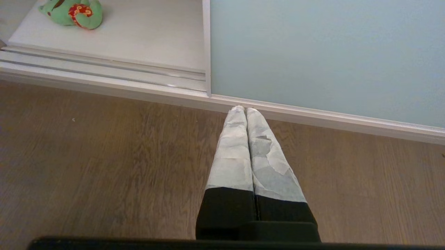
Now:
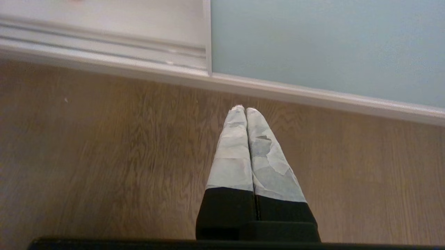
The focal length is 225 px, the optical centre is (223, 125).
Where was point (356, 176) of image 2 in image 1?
[351, 191]
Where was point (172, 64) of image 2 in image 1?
[174, 86]
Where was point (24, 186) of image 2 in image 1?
[26, 203]
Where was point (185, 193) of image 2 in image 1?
[185, 209]
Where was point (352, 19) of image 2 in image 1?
[332, 44]
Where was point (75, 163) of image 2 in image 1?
[78, 179]
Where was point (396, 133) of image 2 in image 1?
[385, 150]
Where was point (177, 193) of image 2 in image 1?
[176, 209]
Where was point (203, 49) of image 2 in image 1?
[203, 73]
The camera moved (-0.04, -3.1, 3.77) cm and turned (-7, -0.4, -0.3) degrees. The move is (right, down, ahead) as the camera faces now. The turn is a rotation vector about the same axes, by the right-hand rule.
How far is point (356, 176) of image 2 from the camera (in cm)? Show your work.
Match in image 1: (351, 191)
Lens distortion: small
Corrected for the turn = (351, 191) rotated by (7, 0.4, 0.3) degrees = (349, 163)
Parallax in y = 163 - 176 = -13 px
Pixels from centre = 163 - 125 = 38 px
Depth = (focal length * move down - pixels from centre * move ahead) / parallax = (225 * (-3.1) - 38 * 3.77) / (-13) = (-697.5 - 143.26) / (-13) = -840.76 / (-13) = 64.7 cm
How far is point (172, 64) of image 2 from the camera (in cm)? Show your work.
Match in image 1: (174, 86)
Lens distortion: small
Corrected for the turn = (174, 86) rotated by (7, 0.4, 0.3) degrees = (175, 57)
Parallax in y = 57 - 64 = -7 px, too small to triangulate
Estimated depth: about 65.2 cm
